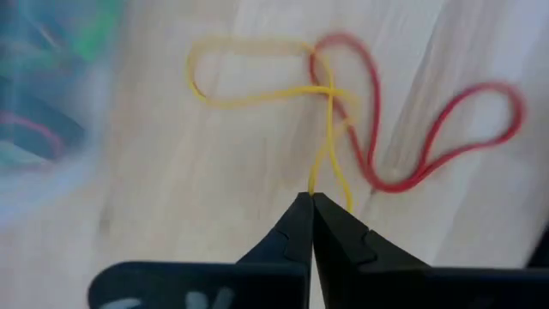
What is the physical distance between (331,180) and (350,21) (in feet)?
0.256

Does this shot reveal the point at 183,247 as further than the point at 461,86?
Yes

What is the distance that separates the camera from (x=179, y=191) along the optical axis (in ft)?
0.499

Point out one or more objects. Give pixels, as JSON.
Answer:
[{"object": "red band", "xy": [432, 131]}, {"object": "yellow band", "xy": [256, 73]}]

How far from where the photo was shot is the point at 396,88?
5.33 inches

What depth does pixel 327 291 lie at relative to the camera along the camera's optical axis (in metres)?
0.082

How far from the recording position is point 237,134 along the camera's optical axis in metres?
0.144

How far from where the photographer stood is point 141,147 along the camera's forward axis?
149 millimetres

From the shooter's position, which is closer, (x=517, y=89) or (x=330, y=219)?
(x=330, y=219)

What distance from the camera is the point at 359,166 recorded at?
143mm

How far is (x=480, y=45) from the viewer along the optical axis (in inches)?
5.10

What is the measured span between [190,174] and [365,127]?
0.312ft

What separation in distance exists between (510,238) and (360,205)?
0.266ft

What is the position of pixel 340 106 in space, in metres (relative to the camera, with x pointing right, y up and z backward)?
(0.031, 0.026, -0.138)

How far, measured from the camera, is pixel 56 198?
158 mm

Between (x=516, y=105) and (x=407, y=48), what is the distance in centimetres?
6.0

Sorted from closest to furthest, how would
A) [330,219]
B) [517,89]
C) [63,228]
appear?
[330,219]
[517,89]
[63,228]

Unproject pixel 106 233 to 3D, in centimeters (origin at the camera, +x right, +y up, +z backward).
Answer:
(-9.9, -4.4, -15.9)
